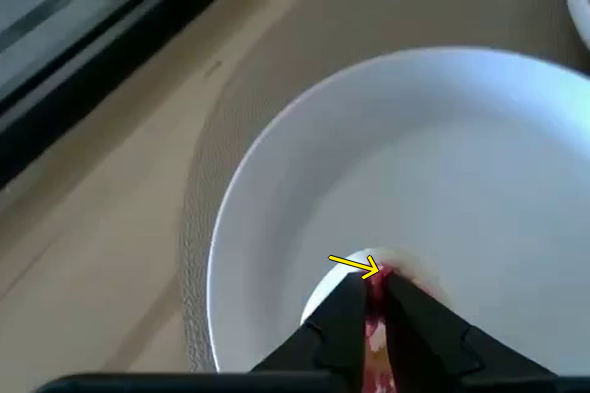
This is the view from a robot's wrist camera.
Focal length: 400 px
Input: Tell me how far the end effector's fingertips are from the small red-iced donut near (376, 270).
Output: roughly 7 millimetres
